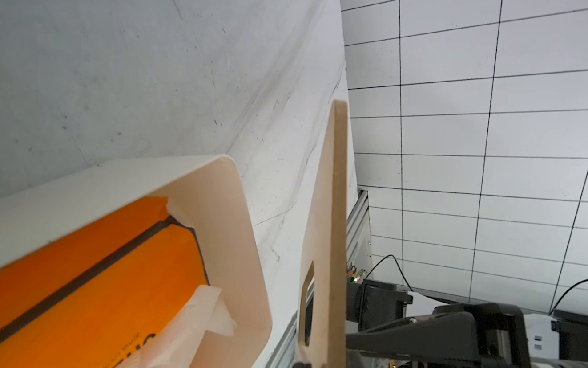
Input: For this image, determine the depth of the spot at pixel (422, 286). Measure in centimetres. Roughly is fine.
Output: 81 centimetres.
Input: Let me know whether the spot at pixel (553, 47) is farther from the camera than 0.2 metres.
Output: Yes.
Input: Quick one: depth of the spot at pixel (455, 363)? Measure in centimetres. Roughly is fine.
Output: 13 centimetres.
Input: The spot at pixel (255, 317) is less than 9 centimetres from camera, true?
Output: No.
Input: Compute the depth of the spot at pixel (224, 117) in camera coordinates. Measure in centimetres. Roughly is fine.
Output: 30 centimetres.
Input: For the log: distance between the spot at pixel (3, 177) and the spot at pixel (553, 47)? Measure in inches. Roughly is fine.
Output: 27 inches.
